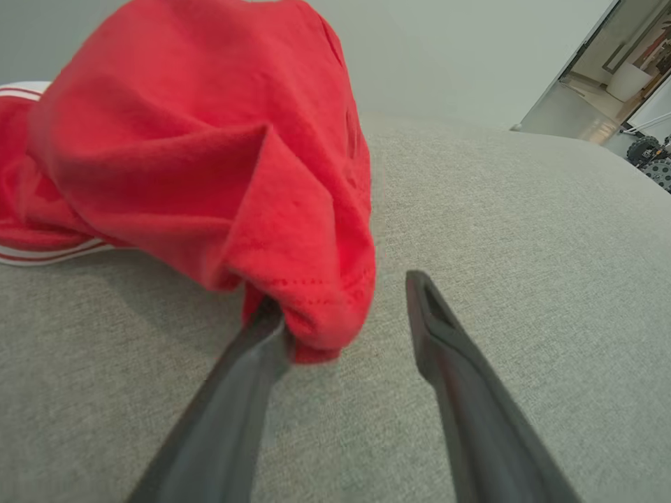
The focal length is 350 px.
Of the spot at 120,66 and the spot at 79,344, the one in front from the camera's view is the spot at 120,66.
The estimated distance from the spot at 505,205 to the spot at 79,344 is 35 centimeters.
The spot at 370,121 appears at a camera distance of 36 centimeters.
